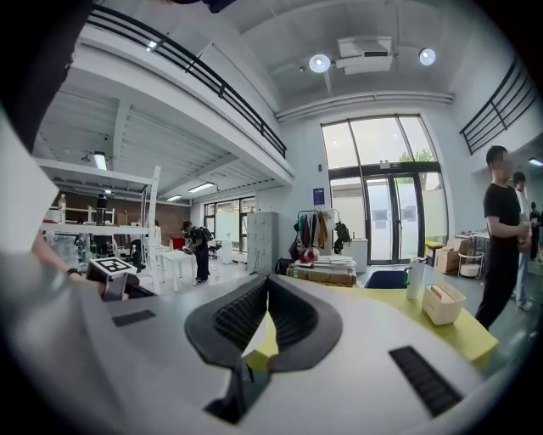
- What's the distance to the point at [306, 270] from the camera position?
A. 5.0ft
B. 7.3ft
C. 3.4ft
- B.
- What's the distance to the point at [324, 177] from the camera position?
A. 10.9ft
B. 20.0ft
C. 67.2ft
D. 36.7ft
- A.
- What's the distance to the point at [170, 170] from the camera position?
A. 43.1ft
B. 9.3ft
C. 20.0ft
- B.
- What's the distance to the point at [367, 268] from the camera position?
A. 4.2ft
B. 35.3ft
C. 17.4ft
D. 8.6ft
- D.
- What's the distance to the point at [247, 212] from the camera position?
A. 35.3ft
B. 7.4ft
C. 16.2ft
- C.
